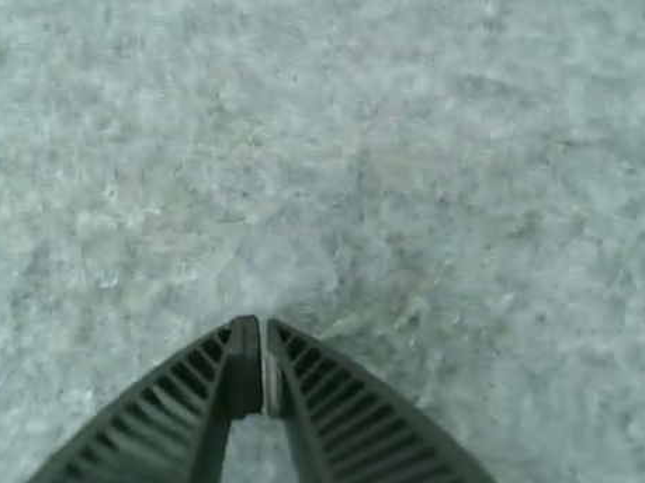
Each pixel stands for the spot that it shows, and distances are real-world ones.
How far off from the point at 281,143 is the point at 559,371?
113mm

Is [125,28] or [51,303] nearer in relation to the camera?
[51,303]

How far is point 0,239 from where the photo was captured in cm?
19.8

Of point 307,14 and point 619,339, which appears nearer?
point 619,339

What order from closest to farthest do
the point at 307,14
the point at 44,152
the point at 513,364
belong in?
the point at 513,364, the point at 44,152, the point at 307,14

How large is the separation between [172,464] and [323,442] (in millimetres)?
22

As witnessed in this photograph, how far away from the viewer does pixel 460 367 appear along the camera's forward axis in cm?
18.5

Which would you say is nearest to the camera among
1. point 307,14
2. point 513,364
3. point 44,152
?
point 513,364

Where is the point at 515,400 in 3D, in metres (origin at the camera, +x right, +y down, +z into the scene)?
(0.054, 0.044, 0.181)

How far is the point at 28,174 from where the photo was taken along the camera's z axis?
0.210 metres

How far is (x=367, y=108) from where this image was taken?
8.97 inches

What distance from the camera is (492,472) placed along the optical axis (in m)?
0.172

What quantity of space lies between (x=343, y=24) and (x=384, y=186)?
7.6 cm

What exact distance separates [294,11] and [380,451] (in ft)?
0.654

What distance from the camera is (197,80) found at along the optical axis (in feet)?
0.759

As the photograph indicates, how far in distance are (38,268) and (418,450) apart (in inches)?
5.72

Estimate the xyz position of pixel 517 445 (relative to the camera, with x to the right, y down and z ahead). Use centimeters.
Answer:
(5.3, 5.5, 17.5)

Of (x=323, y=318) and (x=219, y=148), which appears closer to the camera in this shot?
(x=323, y=318)

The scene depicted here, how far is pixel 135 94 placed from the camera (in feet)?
0.746

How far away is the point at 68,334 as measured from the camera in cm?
18.4

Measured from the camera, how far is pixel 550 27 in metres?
0.249

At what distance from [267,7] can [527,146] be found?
0.374ft

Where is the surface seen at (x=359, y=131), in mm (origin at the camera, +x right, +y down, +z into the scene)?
(13, -39, 223)
